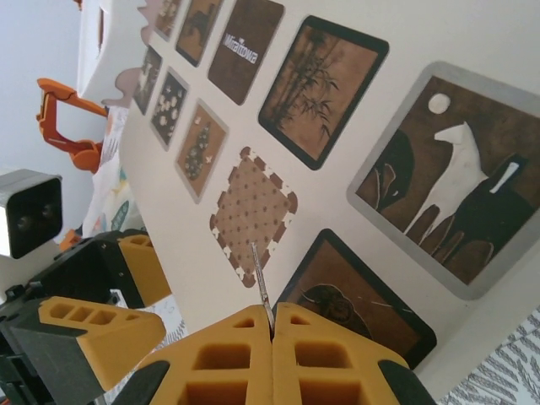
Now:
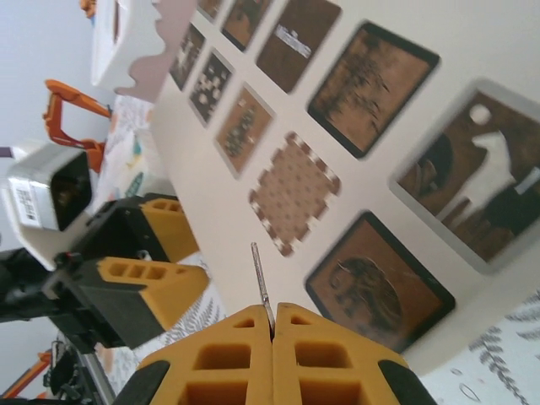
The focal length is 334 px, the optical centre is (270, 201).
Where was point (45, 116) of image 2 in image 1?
[38, 117]
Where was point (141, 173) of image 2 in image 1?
[127, 201]
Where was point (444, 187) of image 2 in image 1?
moved
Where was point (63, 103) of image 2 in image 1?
[57, 102]
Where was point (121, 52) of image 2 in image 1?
[105, 64]
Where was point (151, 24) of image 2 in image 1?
[136, 33]
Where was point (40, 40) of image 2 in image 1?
[29, 36]
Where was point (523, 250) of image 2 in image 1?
moved
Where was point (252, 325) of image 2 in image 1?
on the gripper
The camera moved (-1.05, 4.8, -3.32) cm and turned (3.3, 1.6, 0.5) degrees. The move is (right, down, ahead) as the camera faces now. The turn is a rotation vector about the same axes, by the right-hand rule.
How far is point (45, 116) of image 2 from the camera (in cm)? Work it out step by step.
In image 1: (38, 117)
Lens distortion: small
With the camera's turn undone = (38, 117) rotated by (-3.3, -1.6, -0.5) degrees = (26, 138)
Shift in y = 138 - 116 = 22 px
Pixels from centre = 138 - 201 = -63 px
Depth = (focal length · move down - pixels from centre · move ahead) / shift = (334 · 4.8 - (-63) · (-3.32)) / 22 = (1603.2 - 209.16) / 22 = 1394.04 / 22 = 63.4 cm
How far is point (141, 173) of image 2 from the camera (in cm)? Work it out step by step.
In image 1: (127, 201)
Lens distortion: small
With the camera's turn undone = (127, 201) rotated by (-3.3, -1.6, -0.5) degrees = (116, 222)
Shift in y = 222 - 173 = 49 px
Pixels from centre = 222 - 201 = 21 px
Depth = (focal length · move down - pixels from centre · move ahead) / shift = (334 · 4.8 - 21 · (-3.32)) / 49 = (1603.2 - (-69.72)) / 49 = 1672.92 / 49 = 34.1 cm
